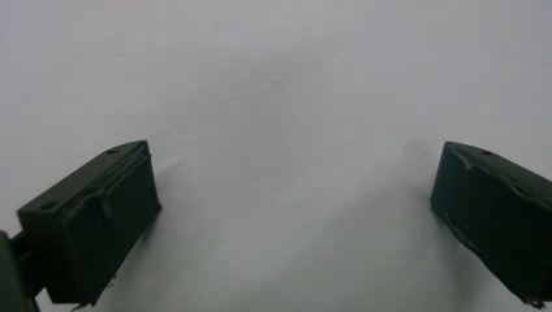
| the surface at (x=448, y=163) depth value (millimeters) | 79 |
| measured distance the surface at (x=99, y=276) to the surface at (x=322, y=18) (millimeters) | 126 |
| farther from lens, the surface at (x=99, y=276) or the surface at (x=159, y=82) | surface at (x=159, y=82) |
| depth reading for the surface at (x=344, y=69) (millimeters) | 117 |
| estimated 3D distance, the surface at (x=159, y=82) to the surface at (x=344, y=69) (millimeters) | 76 |
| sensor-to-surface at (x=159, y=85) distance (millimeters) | 113 |
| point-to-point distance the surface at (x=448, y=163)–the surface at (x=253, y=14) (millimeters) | 102 |
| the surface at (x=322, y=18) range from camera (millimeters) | 128 |
